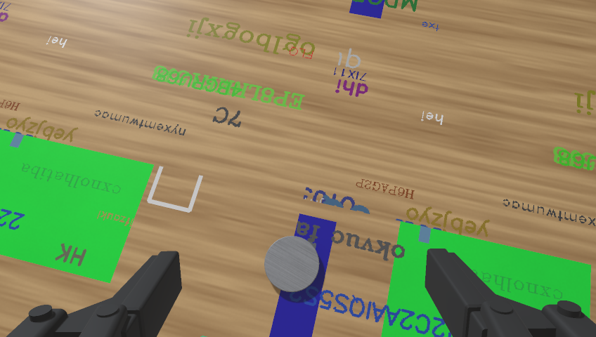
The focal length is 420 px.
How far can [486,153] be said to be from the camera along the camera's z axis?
0.167 meters

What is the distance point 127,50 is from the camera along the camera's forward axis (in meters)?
0.187

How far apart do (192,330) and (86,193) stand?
0.226 ft

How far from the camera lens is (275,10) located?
0.192 m

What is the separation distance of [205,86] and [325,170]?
0.209ft

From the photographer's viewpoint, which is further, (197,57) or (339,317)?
(197,57)

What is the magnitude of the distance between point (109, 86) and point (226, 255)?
9.1 centimetres

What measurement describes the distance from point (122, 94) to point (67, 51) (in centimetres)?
3.6

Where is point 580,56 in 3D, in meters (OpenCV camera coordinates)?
(0.122, -0.048, 0.180)

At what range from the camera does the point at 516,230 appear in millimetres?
157

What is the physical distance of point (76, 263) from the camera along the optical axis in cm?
15.7

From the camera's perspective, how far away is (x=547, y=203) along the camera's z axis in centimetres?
16.0

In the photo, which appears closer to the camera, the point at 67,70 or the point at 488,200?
the point at 488,200

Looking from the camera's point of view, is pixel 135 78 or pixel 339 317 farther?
pixel 135 78

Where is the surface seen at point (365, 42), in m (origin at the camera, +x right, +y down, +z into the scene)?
(0.030, -0.056, 0.185)

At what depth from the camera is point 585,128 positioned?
169 millimetres

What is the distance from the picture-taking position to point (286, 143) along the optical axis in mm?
171

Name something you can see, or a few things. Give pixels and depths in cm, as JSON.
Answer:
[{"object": "coin", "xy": [292, 264], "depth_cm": 15.3}]
